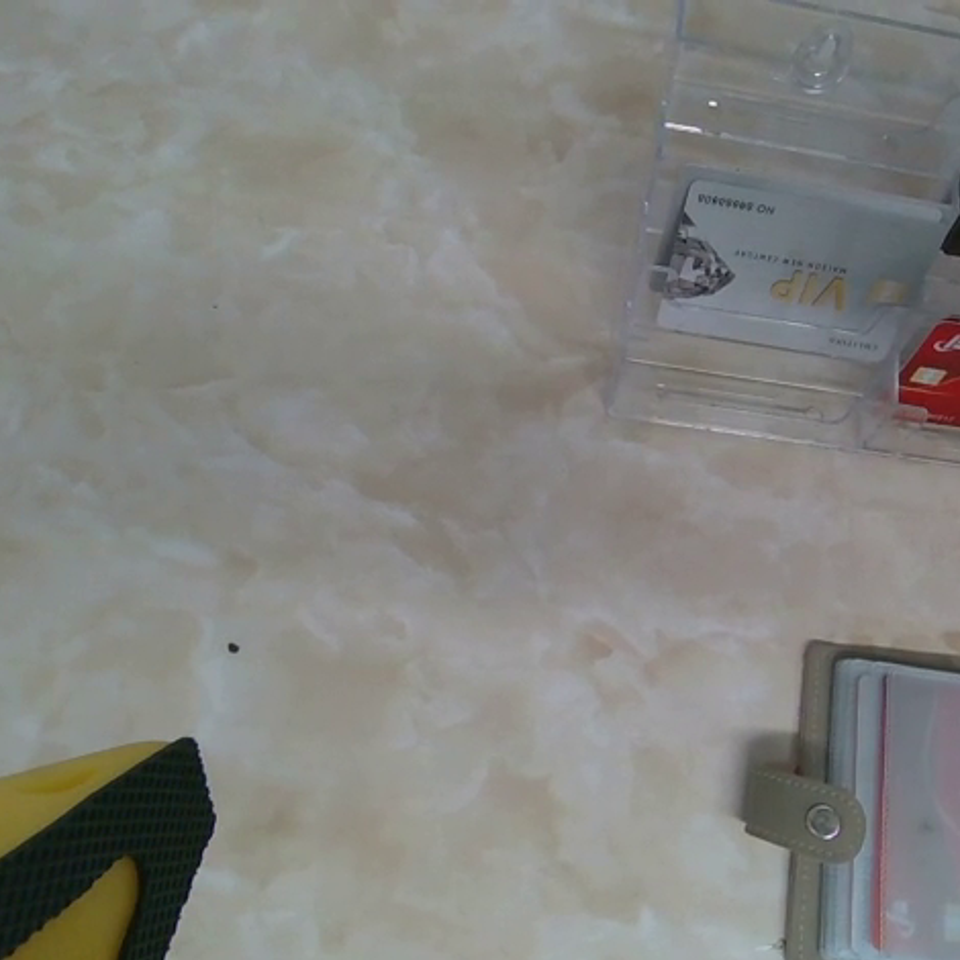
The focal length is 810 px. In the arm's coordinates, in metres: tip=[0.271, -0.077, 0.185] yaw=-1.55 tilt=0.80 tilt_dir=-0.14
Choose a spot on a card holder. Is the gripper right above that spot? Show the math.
Card holder: at (924, 807)
Going straight down, the gripper lands at: (509, 781)
Error right in the picture ≈ 0.135 m
Error up in the picture ≈ -0.008 m
Picture right, in the arm's axes = (cos(yaw), sin(yaw)) = (cos(-1.55), sin(-1.55)) = (0.021, -1.000)
Picture up, in the arm's axes = (-sin(yaw), cos(yaw)) = (1.000, 0.021)
Move = error right × picture right + error up × picture up = 0.135 × (0.021, -1.000) + (-0.008) × (1.000, 0.021) = (-0.005, -0.135) m
New position = tip + move = (0.271, -0.077) + (-0.005, -0.135) = (0.266, -0.212) m
Distance to move = √((-0.005)² + (-0.135)²) = 0.135 m
Lined up (within 0.02 m)? 0.135 ≥ 0.02, so no
